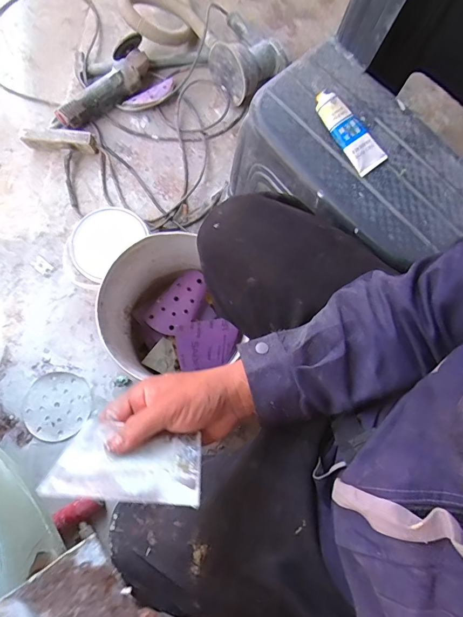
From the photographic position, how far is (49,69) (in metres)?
1.021

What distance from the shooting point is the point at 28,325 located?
855mm

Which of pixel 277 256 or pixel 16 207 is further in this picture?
pixel 16 207

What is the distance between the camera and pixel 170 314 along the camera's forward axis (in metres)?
0.742

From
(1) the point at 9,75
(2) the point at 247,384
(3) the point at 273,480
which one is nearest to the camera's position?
(2) the point at 247,384

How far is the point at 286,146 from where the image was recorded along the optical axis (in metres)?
0.605

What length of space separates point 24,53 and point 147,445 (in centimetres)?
116.8

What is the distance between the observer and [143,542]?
0.501 meters

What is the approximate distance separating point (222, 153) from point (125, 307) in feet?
1.575

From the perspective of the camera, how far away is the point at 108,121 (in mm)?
978

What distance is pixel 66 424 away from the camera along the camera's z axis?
80.5 centimetres

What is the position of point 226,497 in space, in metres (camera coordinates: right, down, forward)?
(-0.006, 0.233, 0.471)

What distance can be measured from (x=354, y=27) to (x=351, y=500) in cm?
71.1

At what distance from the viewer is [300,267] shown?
46.2 cm

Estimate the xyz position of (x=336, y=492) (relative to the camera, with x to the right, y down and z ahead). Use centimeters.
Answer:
(8.9, 15.5, 32.3)

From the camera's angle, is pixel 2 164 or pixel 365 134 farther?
pixel 2 164

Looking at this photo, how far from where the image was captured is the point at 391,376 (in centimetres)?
38.7

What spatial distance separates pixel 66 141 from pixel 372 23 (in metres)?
0.687

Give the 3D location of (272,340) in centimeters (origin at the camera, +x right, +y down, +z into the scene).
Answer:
(4.4, 3.4, 40.9)

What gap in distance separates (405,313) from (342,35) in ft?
1.843

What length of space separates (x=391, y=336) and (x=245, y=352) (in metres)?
0.146

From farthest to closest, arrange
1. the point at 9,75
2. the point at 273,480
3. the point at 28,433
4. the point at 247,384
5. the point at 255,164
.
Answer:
the point at 9,75, the point at 28,433, the point at 255,164, the point at 273,480, the point at 247,384

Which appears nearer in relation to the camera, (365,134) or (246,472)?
(246,472)
